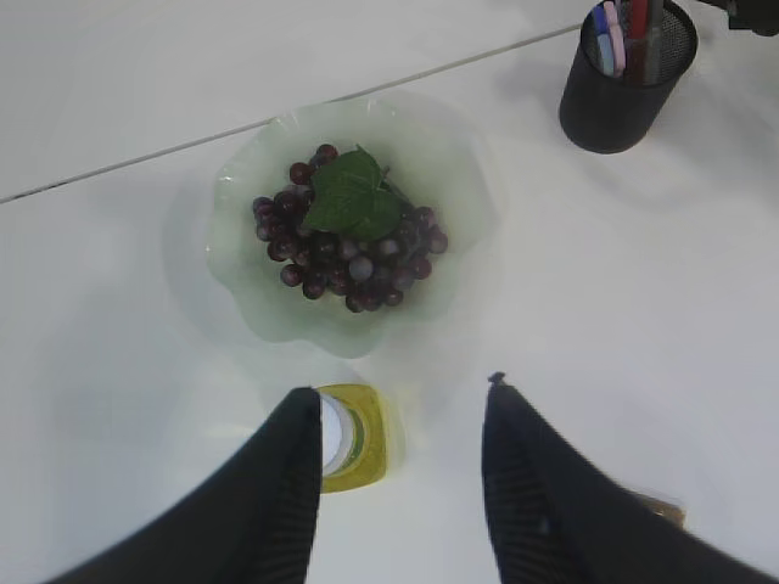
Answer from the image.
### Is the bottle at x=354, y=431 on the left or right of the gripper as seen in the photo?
left

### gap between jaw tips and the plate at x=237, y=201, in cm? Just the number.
42.4

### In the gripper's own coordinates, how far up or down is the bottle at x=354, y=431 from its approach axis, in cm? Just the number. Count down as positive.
11.2

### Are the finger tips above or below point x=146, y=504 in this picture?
Above

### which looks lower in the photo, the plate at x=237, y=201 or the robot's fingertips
The robot's fingertips

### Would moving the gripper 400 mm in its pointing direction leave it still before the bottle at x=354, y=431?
No

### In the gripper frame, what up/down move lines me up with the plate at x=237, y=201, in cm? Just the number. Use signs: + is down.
5.4

